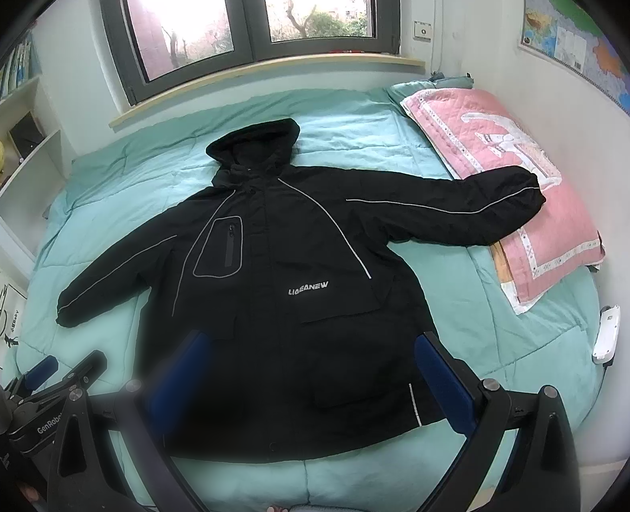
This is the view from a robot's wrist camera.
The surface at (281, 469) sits 24.5 cm from the camera.
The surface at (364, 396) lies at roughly 30.3 cm from the camera.
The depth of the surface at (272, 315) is 39.2 cm.
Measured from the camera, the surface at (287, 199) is 55.0 cm away.
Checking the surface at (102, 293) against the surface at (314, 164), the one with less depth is the surface at (102, 293).
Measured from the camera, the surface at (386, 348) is 33.9 cm away.
